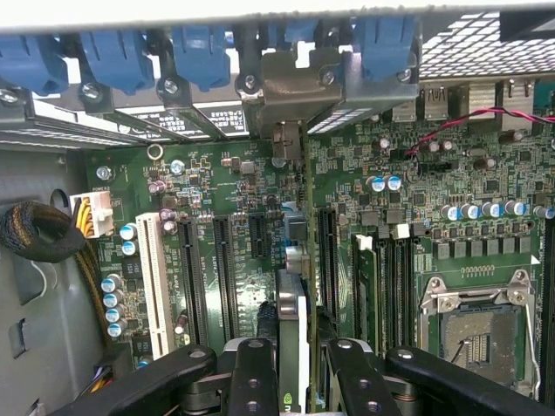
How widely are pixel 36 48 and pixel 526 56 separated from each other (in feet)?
0.55

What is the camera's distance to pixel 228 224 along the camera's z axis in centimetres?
20.3

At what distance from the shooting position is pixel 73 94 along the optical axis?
0.09 m

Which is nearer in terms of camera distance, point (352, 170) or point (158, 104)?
point (158, 104)

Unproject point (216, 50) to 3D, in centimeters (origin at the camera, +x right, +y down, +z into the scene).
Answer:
(-1.4, -3.5, 7.7)

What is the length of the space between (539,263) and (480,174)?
2.83 inches

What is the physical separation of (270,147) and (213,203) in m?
0.05

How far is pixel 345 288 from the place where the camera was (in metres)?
0.21

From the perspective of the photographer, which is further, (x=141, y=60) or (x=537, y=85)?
(x=537, y=85)

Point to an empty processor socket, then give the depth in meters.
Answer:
(474,325), 0.218 meters

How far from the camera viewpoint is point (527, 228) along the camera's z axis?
21.3 centimetres

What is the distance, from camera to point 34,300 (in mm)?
155

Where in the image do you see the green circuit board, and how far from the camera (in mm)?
[235, 173], 200 mm

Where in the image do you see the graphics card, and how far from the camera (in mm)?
(293, 317), 129 mm

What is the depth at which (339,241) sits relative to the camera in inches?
8.16

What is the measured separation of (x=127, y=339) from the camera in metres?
0.20

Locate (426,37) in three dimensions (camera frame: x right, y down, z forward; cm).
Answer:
(4.6, -5.3, 10.6)

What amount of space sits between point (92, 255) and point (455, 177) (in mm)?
221

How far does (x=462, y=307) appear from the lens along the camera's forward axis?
21.6 centimetres

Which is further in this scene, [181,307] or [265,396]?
[181,307]
